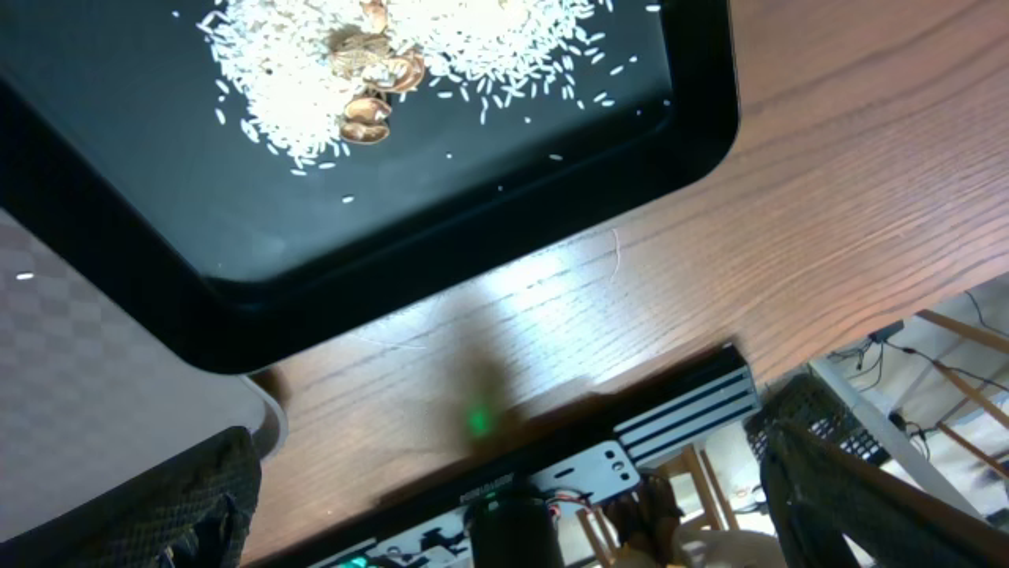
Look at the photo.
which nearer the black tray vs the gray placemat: black tray
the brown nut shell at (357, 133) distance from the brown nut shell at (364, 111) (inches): 0.4
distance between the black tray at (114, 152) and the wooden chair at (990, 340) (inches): 79.6
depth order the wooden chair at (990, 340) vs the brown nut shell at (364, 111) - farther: wooden chair
